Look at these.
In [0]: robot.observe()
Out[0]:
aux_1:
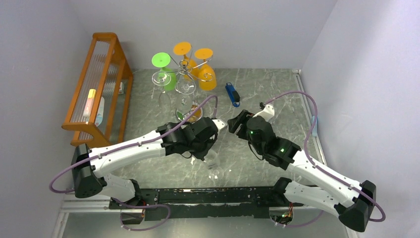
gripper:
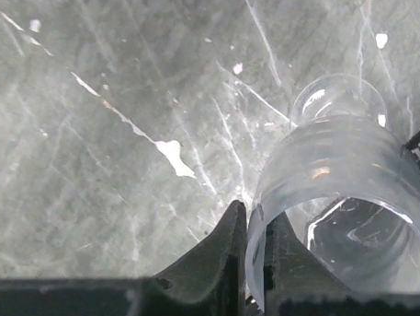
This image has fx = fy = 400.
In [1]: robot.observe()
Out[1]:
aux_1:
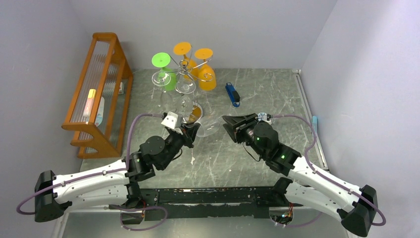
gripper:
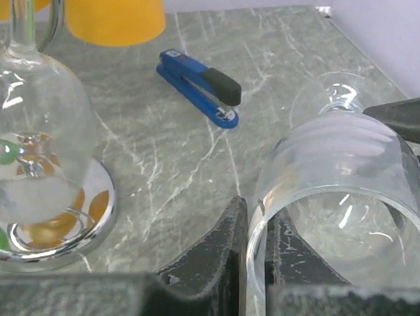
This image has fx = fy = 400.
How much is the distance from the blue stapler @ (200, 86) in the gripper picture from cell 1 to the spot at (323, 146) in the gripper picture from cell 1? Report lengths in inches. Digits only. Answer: 17
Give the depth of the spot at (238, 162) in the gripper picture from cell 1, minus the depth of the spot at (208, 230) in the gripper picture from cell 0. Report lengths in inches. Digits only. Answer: 8
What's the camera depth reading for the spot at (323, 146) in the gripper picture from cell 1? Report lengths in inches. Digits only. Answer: 6
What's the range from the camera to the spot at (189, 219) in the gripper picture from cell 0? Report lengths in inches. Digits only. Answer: 13
